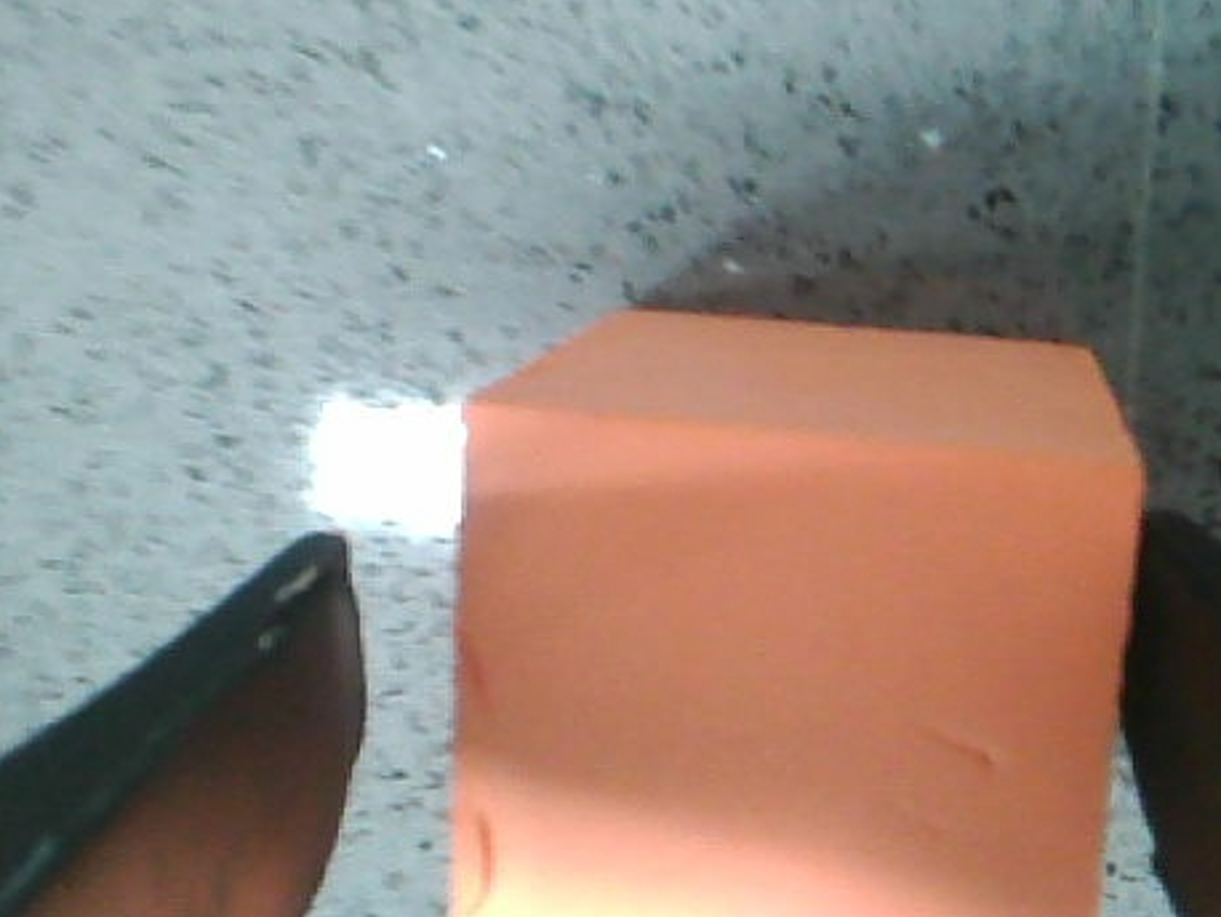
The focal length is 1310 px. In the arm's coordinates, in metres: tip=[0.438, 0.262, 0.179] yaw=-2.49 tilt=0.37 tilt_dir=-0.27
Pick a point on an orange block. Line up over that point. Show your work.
Orange block: pixel (793, 574)
Going straight down, the gripper lands at: (769, 625)
Error right in the picture ≈ 0.003 m
Error up in the picture ≈ 0.005 m
Picture right, in the arm's axes = (cos(yaw), sin(yaw)) = (cos(-2.49), sin(-2.49)) = (-0.795, -0.606)
Picture up, in the arm's axes = (-sin(yaw), cos(yaw)) = (0.606, -0.795)
Move = error right · picture right + error up · picture up = 0.003 · (-0.795, -0.606) + 0.005 · (0.606, -0.795) = (0.001, -0.006) m
Goal = tip + move = (0.438, 0.262) + (0.001, -0.006) = (0.439, 0.256) m
Length of the move = √(0.001² + (-0.006)²) = 0.006 m
Lined up to begin with (within 0.02 m)? 0.006 < 0.02, so yes
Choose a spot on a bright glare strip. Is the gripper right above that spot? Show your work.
Bright glare strip: pixel (385, 454)
Going straight down, the gripper lands at: (769, 625)
Error right in the picture ≈ -0.067 m
Error up in the picture ≈ 0.002 m
Picture right, in the arm's axes = (cos(yaw), sin(yaw)) = (cos(-2.49), sin(-2.49)) = (-0.795, -0.606)
Picture up, in the arm's axes = (-sin(yaw), cos(yaw)) = (0.606, -0.795)
Move = error right · picture right + error up · picture up = -0.067 · (-0.795, -0.606) + 0.002 · (0.606, -0.795) = (0.054, 0.039) m
Goal = tip + move = (0.438, 0.262) + (0.054, 0.039) = (0.492, 0.301) m
Length of the move = √(0.054² + 0.039²) = 0.067 m
Lined up (within 0.02 m)? 0.067 ≥ 0.02, so no
